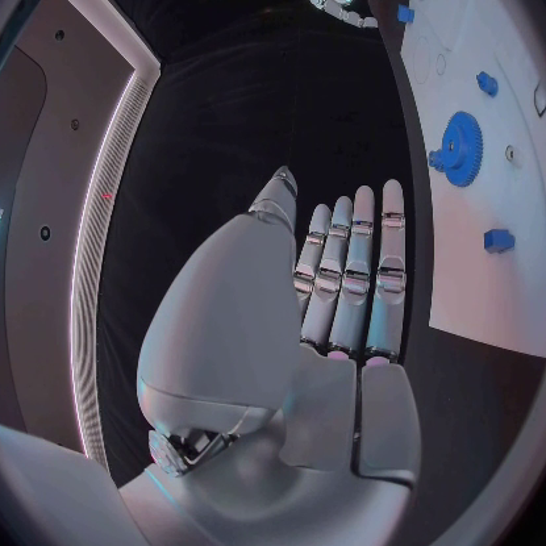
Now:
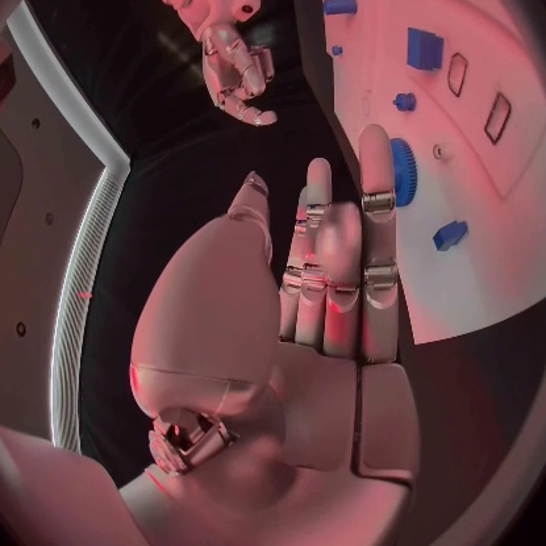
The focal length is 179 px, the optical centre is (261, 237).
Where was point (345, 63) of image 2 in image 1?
[424, 9]
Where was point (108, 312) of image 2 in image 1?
[132, 215]
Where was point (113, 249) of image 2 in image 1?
[140, 153]
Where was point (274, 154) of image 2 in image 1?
[320, 78]
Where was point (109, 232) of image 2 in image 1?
[137, 136]
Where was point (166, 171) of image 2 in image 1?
[200, 77]
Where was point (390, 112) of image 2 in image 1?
[468, 84]
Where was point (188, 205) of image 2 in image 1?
[222, 114]
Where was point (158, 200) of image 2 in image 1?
[190, 106]
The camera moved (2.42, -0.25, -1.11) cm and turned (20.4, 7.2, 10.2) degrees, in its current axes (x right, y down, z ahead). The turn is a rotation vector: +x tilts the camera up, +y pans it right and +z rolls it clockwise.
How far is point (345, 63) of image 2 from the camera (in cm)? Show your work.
In image 1: (424, 9)
Lens distortion: too large to triangulate
Depth ≈ 21.5 cm
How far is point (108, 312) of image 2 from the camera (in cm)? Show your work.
In image 1: (132, 215)
Lens distortion: too large to triangulate
Depth ≈ 78.6 cm
